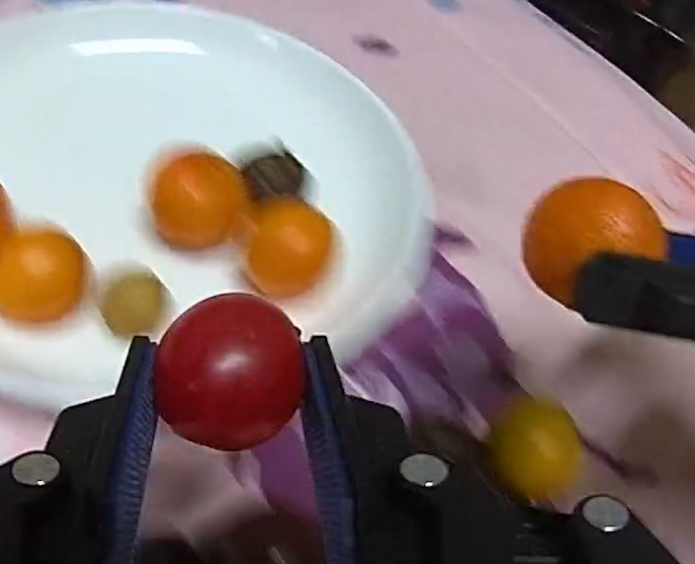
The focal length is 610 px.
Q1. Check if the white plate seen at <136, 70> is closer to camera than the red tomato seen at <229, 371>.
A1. No

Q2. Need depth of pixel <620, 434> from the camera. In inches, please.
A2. About 10.1 in

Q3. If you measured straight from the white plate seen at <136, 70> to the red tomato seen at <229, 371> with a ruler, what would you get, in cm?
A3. About 26.0 cm

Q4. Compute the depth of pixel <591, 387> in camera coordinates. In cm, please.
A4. About 26.9 cm

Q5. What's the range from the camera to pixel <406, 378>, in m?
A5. About 0.246 m

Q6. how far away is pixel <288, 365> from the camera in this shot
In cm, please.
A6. About 11.3 cm

